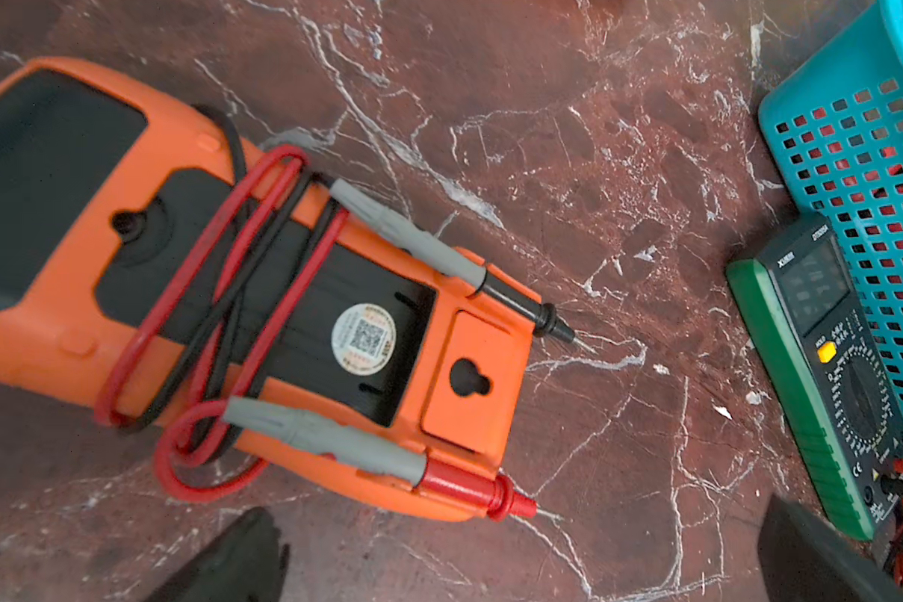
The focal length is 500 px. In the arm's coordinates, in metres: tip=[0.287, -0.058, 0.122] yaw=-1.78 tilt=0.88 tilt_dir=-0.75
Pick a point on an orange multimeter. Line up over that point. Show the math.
Orange multimeter: pixel (19, 253)
Spot straight below the gripper: (411, 475)
Gap right in the picture: about -0.095 m
Gap up in the picture: about 0.050 m
Picture right, in the arm's axes = (cos(yaw), sin(yaw)) = (cos(-1.78), sin(-1.78)) = (-0.208, -0.978)
Picture up, in the arm's axes = (-sin(yaw), cos(yaw)) = (0.978, -0.208)
Move = gap right * picture right + gap up * picture up = -0.095 * (-0.208, -0.978) + 0.050 * (0.978, -0.208) = (0.069, 0.083) m
New position = tip + move = (0.287, -0.058) + (0.069, 0.083) = (0.356, 0.025) m
Length of the move = sqrt(0.069^2 + 0.083^2) = 0.108 m
Lined up before moving (within 0.02 m)? 0.108 >= 0.02, so no
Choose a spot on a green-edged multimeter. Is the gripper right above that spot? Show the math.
Green-edged multimeter: pixel (795, 293)
Spot straight below the gripper: (411, 475)
Gap right in the picture: about 0.231 m
Gap up in the picture: about 0.071 m
Picture right, in the arm's axes = (cos(yaw), sin(yaw)) = (cos(-1.78), sin(-1.78)) = (-0.208, -0.978)
Picture up, in the arm's axes = (-sin(yaw), cos(yaw)) = (0.978, -0.208)
Move = gap right * picture right + gap up * picture up = 0.231 * (-0.208, -0.978) + 0.071 * (0.978, -0.208) = (0.021, -0.241) m
New position = tip + move = (0.287, -0.058) + (0.021, -0.241) = (0.308, -0.299) m
Length of the move = sqrt(0.021^2 + (-0.241)^2) = 0.242 m
Lined up (within 0.02 m)? 0.242 >= 0.02, so no
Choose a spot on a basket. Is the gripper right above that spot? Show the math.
Basket: pixel (865, 147)
Spot straight below the gripper: (411, 475)
Gap right in the picture: about 0.249 m
Gap up in the picture: about 0.145 m
Picture right, in the arm's axes = (cos(yaw), sin(yaw)) = (cos(-1.78), sin(-1.78)) = (-0.208, -0.978)
Picture up, in the arm's axes = (-sin(yaw), cos(yaw)) = (0.978, -0.208)
Move = gap right * picture right + gap up * picture up = 0.249 * (-0.208, -0.978) + 0.145 * (0.978, -0.208) = (0.090, -0.274) m
New position = tip + move = (0.287, -0.058) + (0.090, -0.274) = (0.377, -0.332) m
Length of the move = sqrt(0.090^2 + (-0.274)^2) = 0.288 m
Lined up (within 0.02 m)? 0.288 >= 0.02, so no
